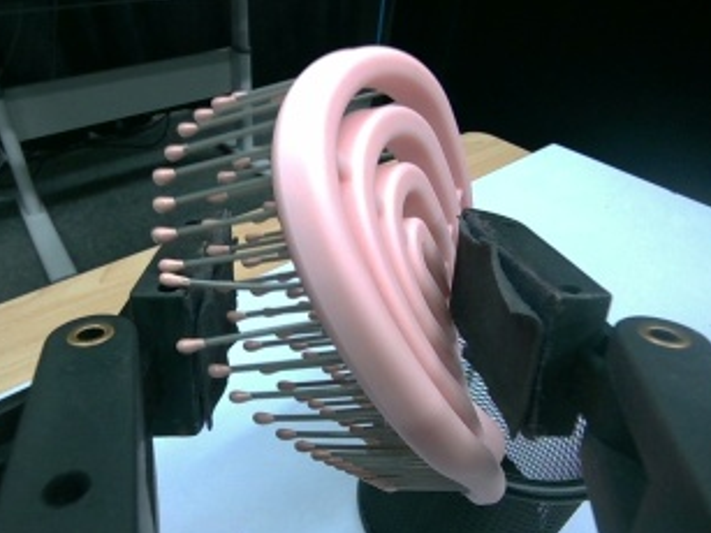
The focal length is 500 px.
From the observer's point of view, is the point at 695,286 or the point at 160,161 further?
the point at 160,161

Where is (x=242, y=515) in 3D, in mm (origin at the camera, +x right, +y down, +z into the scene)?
(-52, 114, 224)

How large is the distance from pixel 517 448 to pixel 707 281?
32.8 centimetres

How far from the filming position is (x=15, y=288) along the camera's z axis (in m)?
1.26

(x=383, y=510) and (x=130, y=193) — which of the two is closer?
(x=383, y=510)

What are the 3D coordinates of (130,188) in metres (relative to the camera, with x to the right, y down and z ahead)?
(-0.770, -0.266, 1.657)

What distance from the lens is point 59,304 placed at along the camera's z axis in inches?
13.16

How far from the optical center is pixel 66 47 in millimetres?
1403

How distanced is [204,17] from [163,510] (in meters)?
1.70

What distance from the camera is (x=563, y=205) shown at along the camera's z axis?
0.47 metres

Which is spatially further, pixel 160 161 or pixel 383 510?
pixel 160 161

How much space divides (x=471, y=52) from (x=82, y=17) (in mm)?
1100

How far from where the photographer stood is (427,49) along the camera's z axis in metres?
1.39

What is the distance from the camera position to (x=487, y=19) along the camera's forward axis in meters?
1.23

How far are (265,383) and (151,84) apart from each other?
1.51m

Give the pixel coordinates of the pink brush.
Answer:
(374, 258)

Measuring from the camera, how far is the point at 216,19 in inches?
63.81

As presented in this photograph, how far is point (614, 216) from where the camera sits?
46.5 cm
